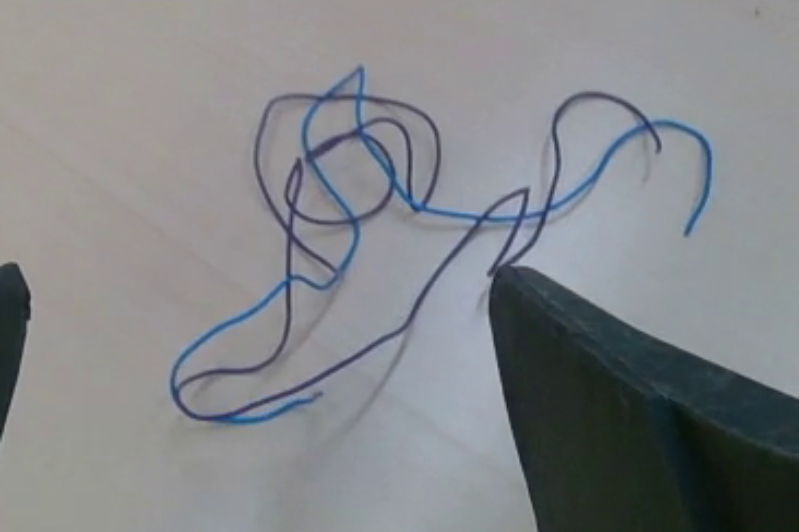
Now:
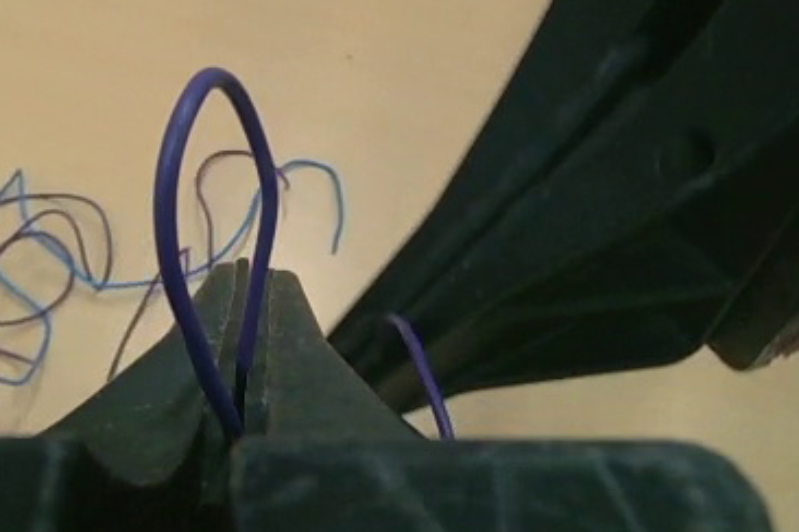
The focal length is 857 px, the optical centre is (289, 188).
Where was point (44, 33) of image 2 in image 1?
out of view
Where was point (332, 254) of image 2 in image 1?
[685, 236]
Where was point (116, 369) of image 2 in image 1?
[425, 299]
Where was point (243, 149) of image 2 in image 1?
[612, 94]
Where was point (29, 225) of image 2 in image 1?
[362, 129]
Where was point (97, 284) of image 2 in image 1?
[415, 204]
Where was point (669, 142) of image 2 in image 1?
moved
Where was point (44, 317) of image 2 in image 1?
[355, 224]
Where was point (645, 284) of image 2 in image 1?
moved
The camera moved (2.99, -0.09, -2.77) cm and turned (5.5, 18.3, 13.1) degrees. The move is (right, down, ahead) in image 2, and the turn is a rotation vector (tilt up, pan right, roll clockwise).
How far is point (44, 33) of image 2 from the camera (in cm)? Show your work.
In image 1: out of view, so can't triangulate
Depth ~ 46.9 cm
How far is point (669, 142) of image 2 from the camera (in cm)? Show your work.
In image 1: it moved, so can't triangulate
Depth ~ 12.7 cm
